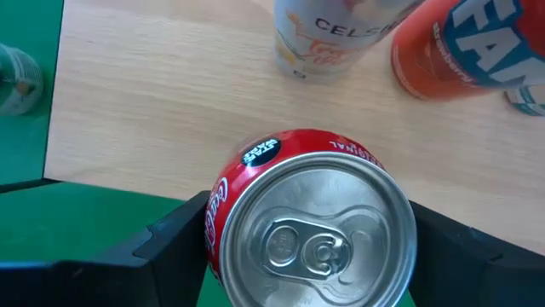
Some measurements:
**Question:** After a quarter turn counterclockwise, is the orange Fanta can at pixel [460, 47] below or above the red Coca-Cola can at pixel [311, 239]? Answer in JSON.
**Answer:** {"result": "above"}

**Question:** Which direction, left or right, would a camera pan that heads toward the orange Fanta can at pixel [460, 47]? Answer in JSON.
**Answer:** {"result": "right"}

